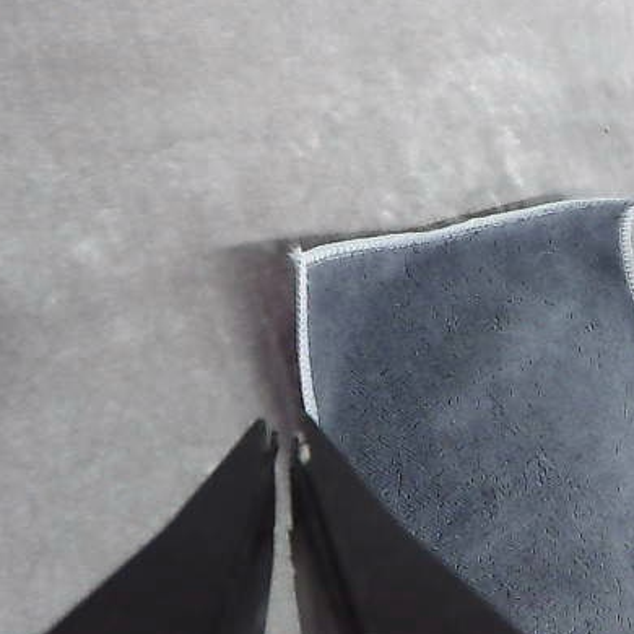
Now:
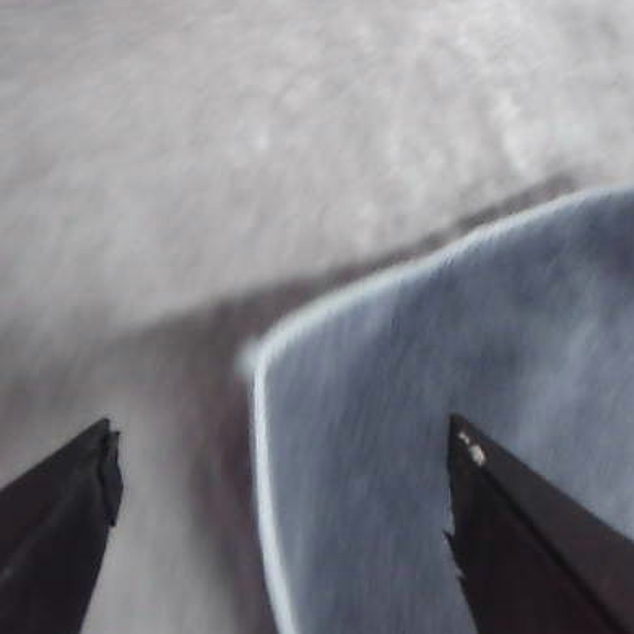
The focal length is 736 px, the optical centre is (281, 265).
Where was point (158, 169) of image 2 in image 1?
[243, 151]
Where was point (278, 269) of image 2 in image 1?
[322, 225]
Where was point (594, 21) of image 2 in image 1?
[591, 81]
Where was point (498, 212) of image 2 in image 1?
[497, 210]
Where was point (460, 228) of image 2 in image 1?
[464, 217]
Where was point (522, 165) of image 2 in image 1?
[520, 181]
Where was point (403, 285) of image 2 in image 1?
[415, 245]
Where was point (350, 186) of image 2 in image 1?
[378, 178]
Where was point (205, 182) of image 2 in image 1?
[274, 162]
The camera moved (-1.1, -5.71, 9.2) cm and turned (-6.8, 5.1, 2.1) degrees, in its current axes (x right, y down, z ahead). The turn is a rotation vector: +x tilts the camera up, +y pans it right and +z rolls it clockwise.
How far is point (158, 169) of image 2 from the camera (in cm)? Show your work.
Match in image 1: (243, 151)
Lens distortion: small
Corrected for the turn = (243, 151) rotated by (6.8, -5.1, -2.1) degrees = (169, 61)
Parallax in y = 61 - 169 = -108 px
Pixels from centre = 61 - 265 = -204 px
Depth = (focal length * move down - pixels from centre * move ahead) / parallax = (736 * (-5.71) - (-204) * 9.2) / (-108) = (-4202.56 - (-1876.8)) / (-108) = -2325.76 / (-108) = 21.5 cm
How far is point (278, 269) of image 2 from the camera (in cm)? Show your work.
Match in image 1: (322, 225)
Lens distortion: small
Corrected for the turn = (322, 225) rotated by (6.8, -5.1, -2.1) degrees = (253, 136)
Parallax in y = 136 - 269 = -133 px
Pixels from centre = 136 - 265 = -129 px
Depth = (focal length * move down - pixels from centre * move ahead) / parallax = (736 * (-5.71) - (-129) * 9.2) / (-133) = (-4202.56 - (-1186.8)) / (-133) = -3015.76 / (-133) = 22.7 cm
